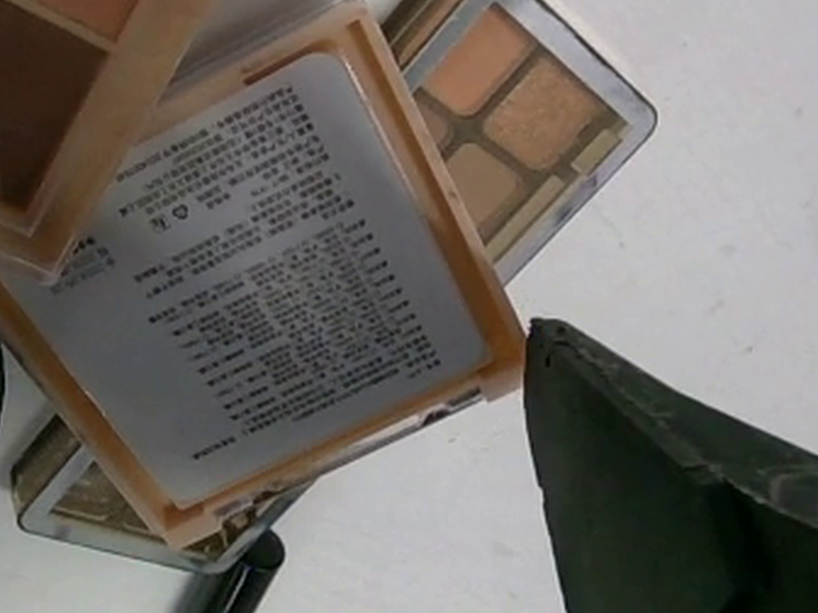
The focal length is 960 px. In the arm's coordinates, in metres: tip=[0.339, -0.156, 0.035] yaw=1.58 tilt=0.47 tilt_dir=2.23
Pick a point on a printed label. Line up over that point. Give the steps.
Printed label: pixel (254, 300)
Going straight down, the gripper lands at: (258, 338)
Gap right in the image ≈ -0.002 m
Gap up in the image ≈ 0.009 m
Image right, in the arm's axes = (cos(yaw), sin(yaw)) = (cos(1.58), sin(1.58)) = (-0.009, 1.000)
Image up, in the arm's axes = (-sin(yaw), cos(yaw)) = (-1.000, -0.009)
Move = gap right × image right + gap up × image up = -0.002 × (-0.009, 1.000) + 0.009 × (-1.000, -0.009) = (-0.009, -0.002) m
Target = tip + move = (0.339, -0.156) + (-0.009, -0.002) = (0.330, -0.158) m
Distance to move = √((-0.009)² + (-0.002)²) = 0.009 m
Lined up before moving (within 0.02 m)? 0.009 < 0.02, so yes
